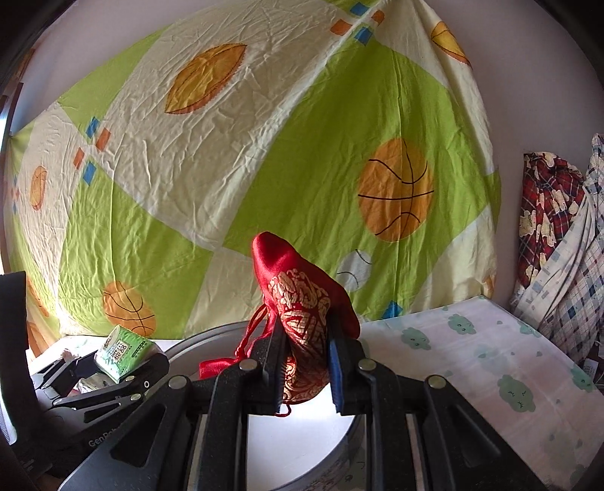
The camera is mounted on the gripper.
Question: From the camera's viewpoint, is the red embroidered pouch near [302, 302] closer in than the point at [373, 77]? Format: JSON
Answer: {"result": true}

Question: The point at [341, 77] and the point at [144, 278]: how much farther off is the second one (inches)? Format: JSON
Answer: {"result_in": 3.0}

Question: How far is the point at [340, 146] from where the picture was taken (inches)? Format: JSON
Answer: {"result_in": 12.8}

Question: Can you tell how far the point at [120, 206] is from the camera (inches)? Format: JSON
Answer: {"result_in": 12.1}

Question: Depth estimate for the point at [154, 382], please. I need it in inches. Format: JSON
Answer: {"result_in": 5.0}

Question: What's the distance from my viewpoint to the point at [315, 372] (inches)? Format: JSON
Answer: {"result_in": 3.9}

